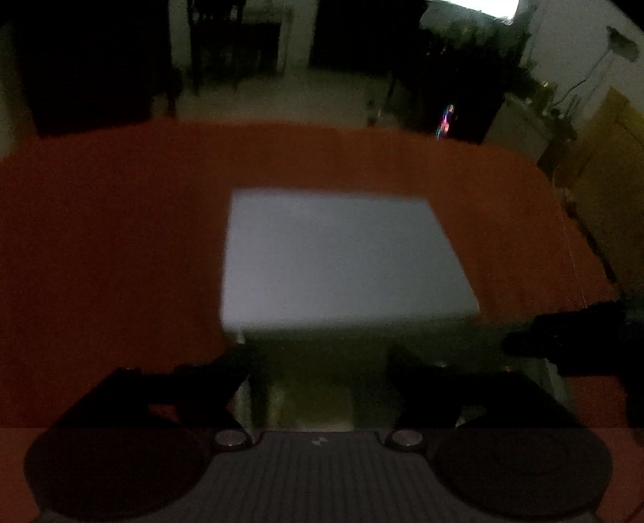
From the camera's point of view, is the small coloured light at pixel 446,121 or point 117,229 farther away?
The small coloured light at pixel 446,121.

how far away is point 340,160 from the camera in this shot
0.680 meters.

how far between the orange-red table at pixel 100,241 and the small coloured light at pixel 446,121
1.611 meters.

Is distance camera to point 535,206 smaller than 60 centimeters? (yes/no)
No.

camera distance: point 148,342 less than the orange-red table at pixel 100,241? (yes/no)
Yes.

